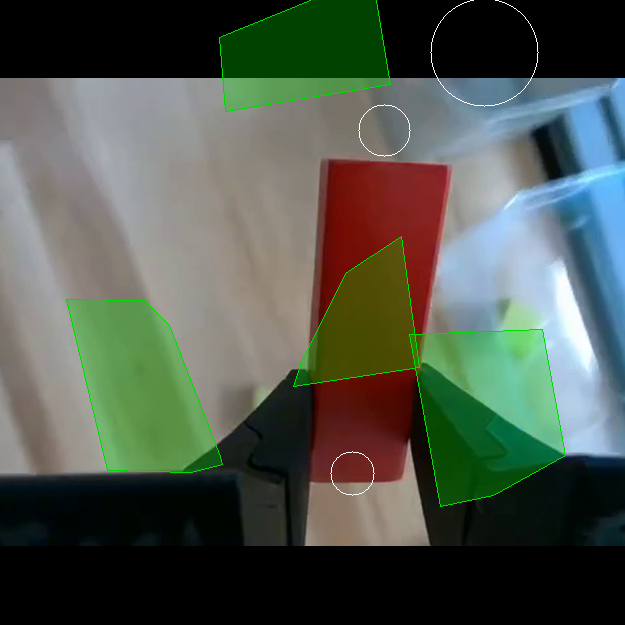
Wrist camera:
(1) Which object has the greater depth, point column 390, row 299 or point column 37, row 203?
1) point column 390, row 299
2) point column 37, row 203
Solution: 2
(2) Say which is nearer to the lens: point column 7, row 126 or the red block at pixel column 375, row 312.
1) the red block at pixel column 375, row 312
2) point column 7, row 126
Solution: 1
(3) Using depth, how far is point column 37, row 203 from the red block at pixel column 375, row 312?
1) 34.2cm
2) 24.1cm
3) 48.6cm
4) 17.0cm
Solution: 2
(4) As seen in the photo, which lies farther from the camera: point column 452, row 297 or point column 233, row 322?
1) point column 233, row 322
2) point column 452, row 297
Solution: 2
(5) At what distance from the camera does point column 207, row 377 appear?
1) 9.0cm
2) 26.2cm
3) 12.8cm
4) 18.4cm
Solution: 2
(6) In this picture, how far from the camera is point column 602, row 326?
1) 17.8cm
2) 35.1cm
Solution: 2
